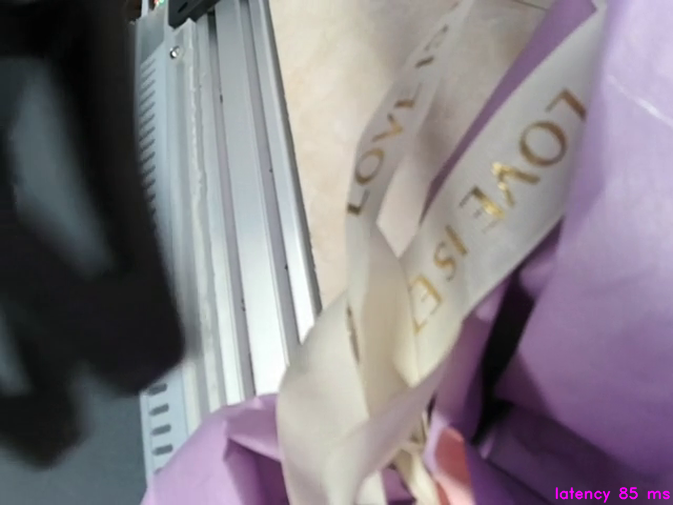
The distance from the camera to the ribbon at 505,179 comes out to 0.10 m.
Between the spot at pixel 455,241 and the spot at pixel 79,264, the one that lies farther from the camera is the spot at pixel 455,241.
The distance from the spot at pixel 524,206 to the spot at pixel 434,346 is 0.04 m.
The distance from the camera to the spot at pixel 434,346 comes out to 0.11 m.
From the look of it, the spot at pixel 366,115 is 0.24 m from the camera.
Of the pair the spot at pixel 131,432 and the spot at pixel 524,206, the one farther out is the spot at pixel 131,432.
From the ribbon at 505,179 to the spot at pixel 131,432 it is 0.26 m.
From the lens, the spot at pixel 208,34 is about 0.34 m away.
